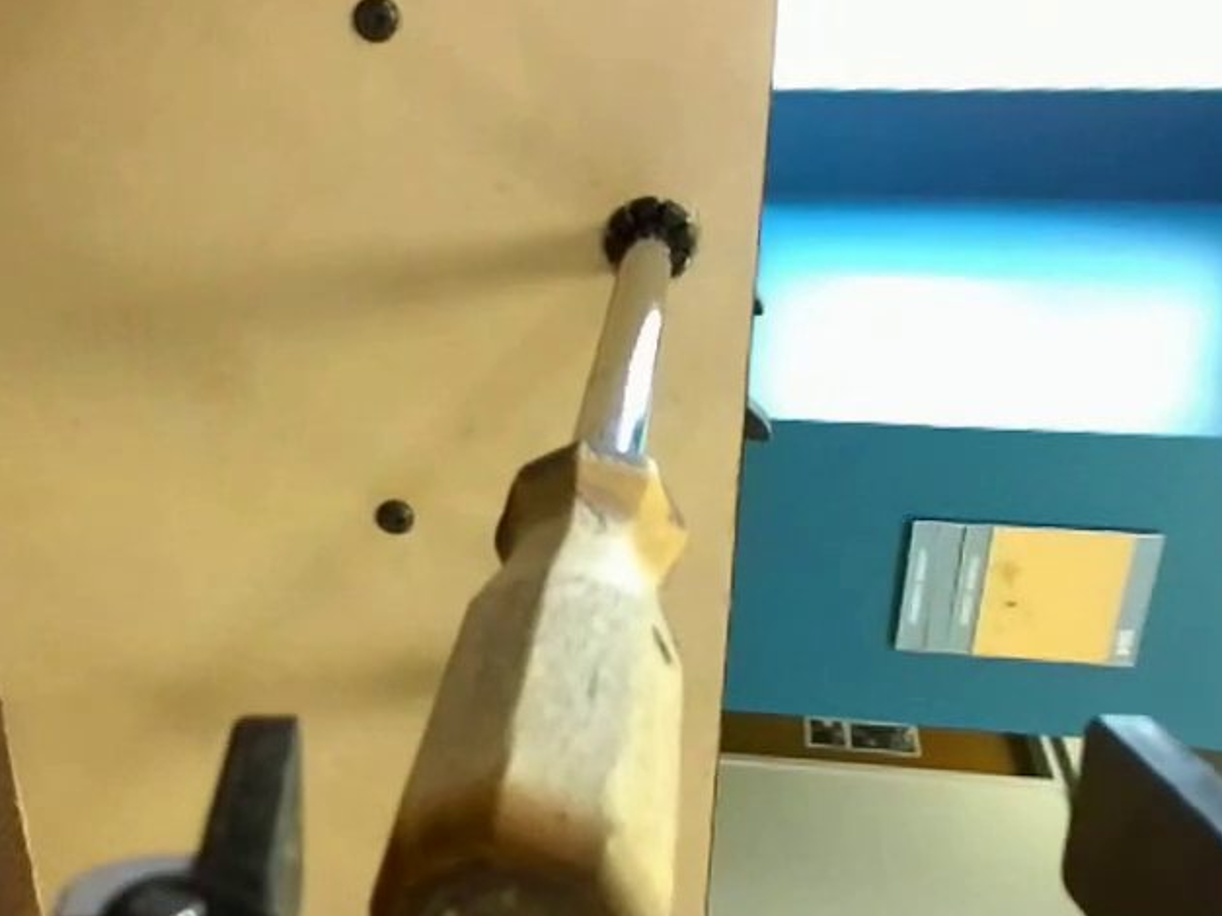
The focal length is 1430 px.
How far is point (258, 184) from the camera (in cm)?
48.2
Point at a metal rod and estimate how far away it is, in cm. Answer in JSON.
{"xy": [614, 406], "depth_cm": 31.3}
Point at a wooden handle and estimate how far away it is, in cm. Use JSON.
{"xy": [521, 903], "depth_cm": 16.8}
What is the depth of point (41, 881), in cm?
66.6
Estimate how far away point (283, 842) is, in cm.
13.3
